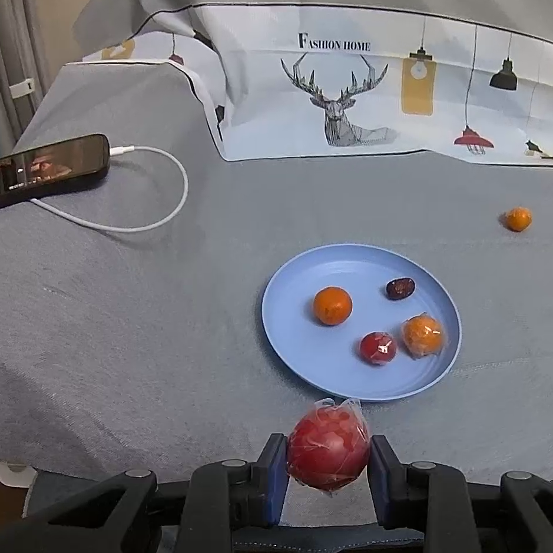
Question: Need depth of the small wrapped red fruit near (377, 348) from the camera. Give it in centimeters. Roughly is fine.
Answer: Close to 40 cm.

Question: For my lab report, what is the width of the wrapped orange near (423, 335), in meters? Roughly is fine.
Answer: Somewhere near 0.04 m.

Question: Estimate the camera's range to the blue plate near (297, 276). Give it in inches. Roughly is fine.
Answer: Around 18 in.

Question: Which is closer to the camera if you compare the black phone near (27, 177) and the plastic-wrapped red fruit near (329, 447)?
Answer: Going with the plastic-wrapped red fruit.

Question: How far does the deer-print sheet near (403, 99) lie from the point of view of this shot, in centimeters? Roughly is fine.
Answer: Looks like 70 cm.

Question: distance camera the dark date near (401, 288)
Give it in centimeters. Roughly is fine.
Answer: Estimated at 46 cm.

